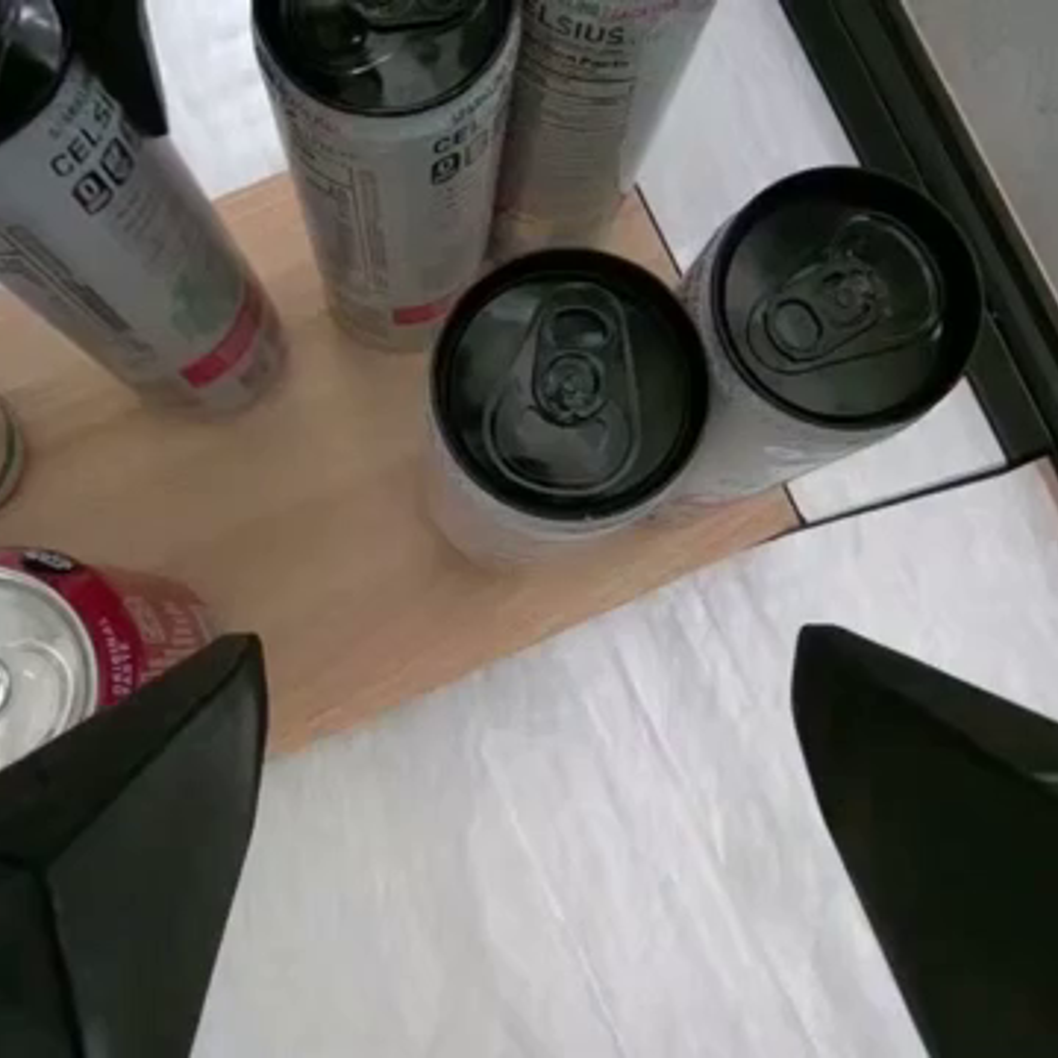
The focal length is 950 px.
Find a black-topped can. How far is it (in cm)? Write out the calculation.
Pixel: (830, 289)
Edges: (749, 204), (855, 449)
Size in the image = sqrt((855 - 749)**2 + (449 - 204)**2) = 267 px
True size ~ 5.2 cm
Depth = focal length * true size / size in the image = 950 * 5.2 / 267 = 18.5 cm
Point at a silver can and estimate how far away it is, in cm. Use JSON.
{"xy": [606, 48], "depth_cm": 22.1}
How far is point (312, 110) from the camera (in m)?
0.197
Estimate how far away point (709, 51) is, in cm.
41.0
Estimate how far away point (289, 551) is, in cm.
33.0
